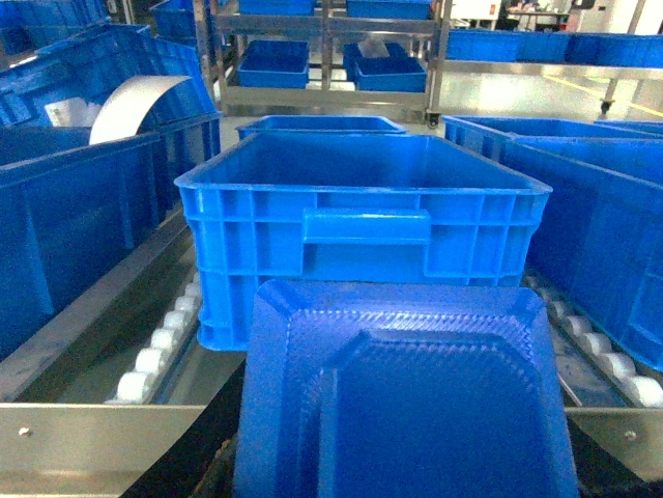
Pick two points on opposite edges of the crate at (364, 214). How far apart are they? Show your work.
Real size: about 30.5 cm
Edge pixels: (198, 253), (525, 177)
Size in pixels = sqrt((525 - 198)^2 + (253 - 177)^2) = 336 px
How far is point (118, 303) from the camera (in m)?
0.466
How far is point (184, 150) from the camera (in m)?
0.840
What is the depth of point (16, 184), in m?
0.372
